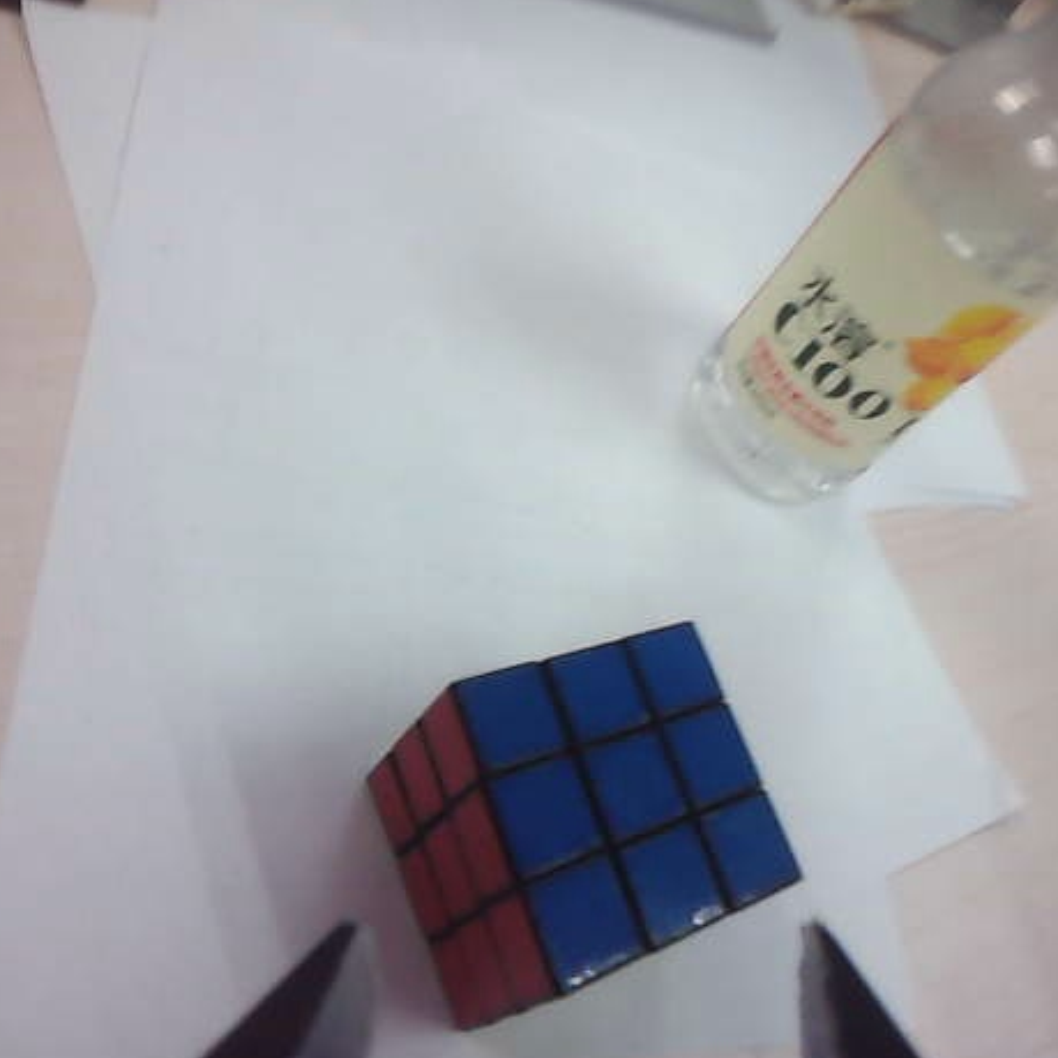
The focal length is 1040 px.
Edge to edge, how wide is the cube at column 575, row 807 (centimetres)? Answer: Roughly 7.8 centimetres.
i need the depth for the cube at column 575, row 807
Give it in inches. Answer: The depth is 7.5 inches.
